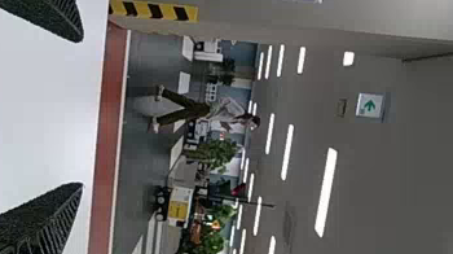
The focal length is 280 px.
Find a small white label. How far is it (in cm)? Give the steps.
Position in the image: (370, 101)
Edge pixels: (358, 104), (382, 107)
Size in pixels = sqrt((382 - 358)^2 + (107 - 104)^2) = 24 px
True size: about 22.8 cm
Distance = focal length * true size / size in pixels = 280 * 22.8 / 24 = 266.0 cm
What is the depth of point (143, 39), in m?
3.606
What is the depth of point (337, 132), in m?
3.891
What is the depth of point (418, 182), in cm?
225.0
